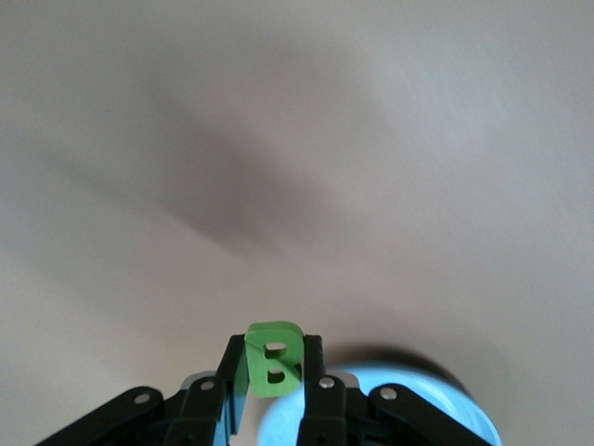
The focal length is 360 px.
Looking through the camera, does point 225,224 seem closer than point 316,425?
No

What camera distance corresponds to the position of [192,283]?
273 millimetres

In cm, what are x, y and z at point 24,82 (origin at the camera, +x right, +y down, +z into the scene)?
(-17.4, -9.0, 22.6)

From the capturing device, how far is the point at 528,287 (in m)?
0.250

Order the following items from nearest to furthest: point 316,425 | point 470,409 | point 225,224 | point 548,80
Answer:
point 316,425, point 548,80, point 225,224, point 470,409

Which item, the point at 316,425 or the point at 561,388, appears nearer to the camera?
the point at 316,425

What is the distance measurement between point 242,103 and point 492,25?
14.5 cm

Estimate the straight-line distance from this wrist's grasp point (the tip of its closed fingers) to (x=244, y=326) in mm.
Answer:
127

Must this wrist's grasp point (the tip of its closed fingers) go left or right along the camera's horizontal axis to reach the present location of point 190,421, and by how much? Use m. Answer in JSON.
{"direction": "left", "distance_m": 0.017}

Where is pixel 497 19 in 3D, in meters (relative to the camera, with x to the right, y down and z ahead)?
(0.107, -0.110, 0.191)

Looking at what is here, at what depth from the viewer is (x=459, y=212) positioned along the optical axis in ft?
0.766

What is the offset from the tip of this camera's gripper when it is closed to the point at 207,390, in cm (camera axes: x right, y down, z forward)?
(-1.8, -0.7, -5.1)

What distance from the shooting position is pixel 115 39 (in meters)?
0.211

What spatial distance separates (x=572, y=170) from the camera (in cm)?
21.7

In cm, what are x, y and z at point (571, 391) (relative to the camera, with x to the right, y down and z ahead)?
(21.5, 13.2, 28.1)

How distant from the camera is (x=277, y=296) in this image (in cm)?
27.1

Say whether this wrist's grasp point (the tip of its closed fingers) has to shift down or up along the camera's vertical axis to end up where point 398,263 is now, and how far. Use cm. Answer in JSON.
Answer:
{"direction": "up", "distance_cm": 3.2}

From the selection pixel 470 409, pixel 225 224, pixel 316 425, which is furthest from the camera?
pixel 470 409

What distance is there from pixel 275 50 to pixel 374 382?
247 millimetres

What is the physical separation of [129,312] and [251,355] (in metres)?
0.187

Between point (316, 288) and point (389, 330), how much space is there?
66mm

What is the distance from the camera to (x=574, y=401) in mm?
285

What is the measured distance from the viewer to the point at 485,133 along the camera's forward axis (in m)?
0.213

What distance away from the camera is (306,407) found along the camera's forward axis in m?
0.104

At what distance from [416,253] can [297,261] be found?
8.3 centimetres

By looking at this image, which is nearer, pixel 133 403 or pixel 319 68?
pixel 133 403

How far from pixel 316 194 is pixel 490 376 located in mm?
203
